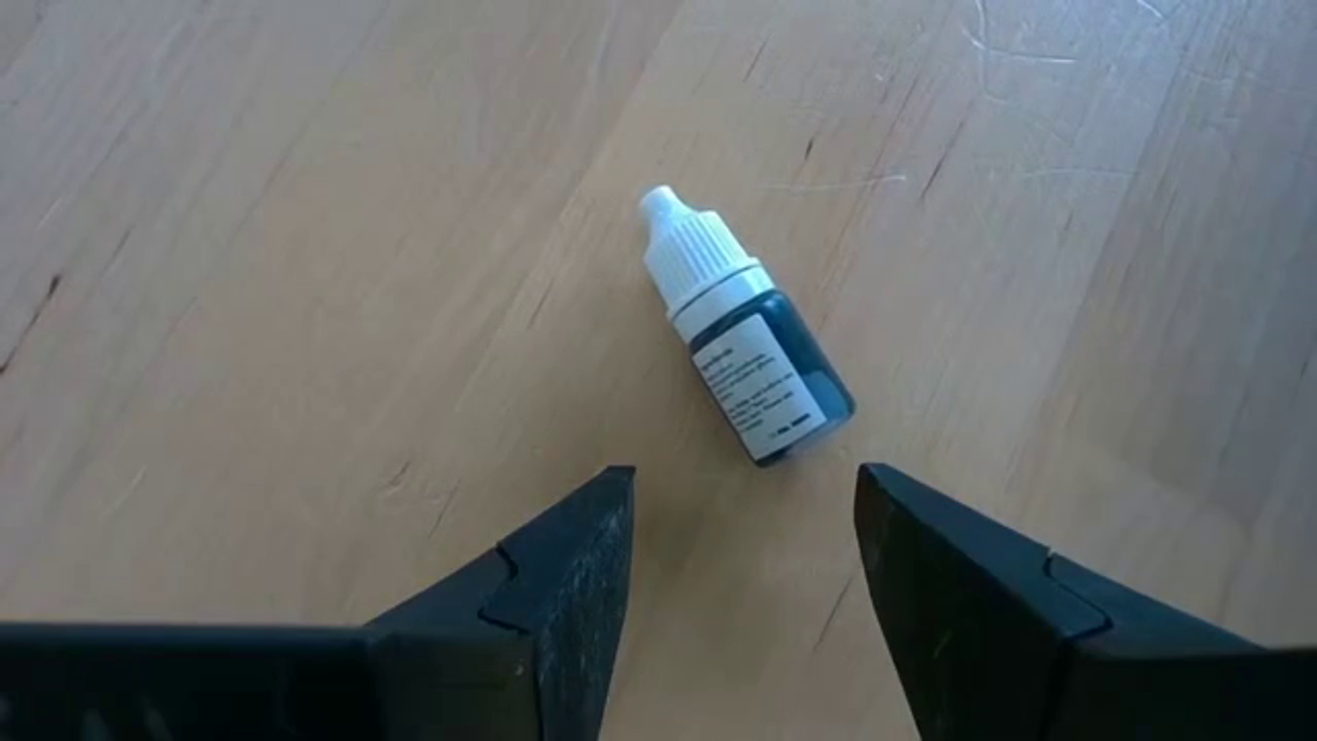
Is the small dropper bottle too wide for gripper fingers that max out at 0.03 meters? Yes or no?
No.
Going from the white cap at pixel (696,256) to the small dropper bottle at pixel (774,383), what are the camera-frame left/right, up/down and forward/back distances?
Right by 0.013 meters, then down by 0.021 meters, then back by 0.002 meters.
